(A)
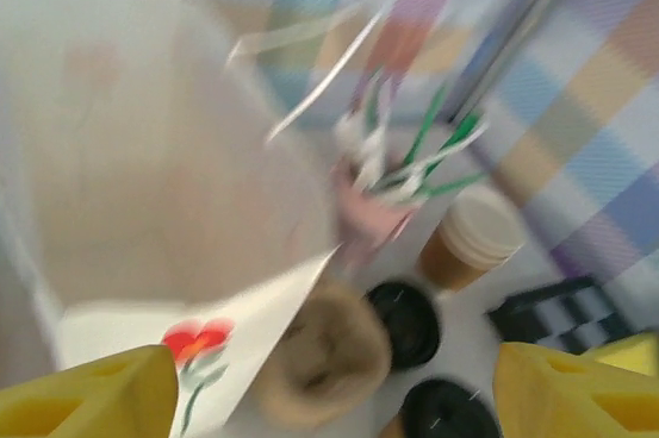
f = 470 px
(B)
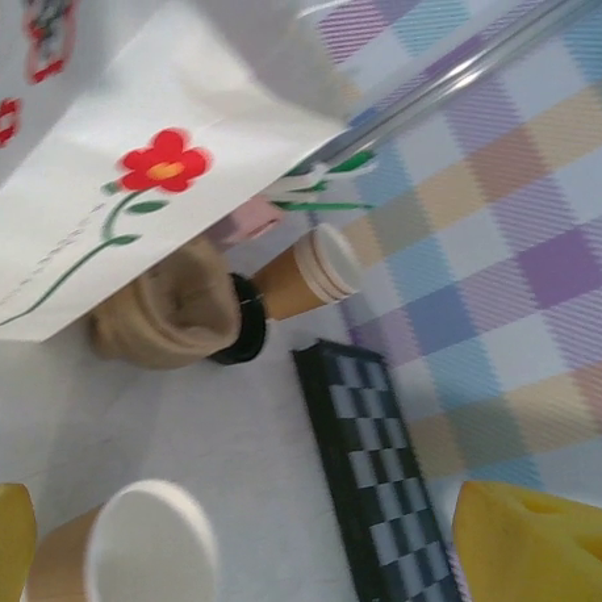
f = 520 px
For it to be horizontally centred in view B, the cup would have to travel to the right.
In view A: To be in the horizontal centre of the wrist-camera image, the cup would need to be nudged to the left.
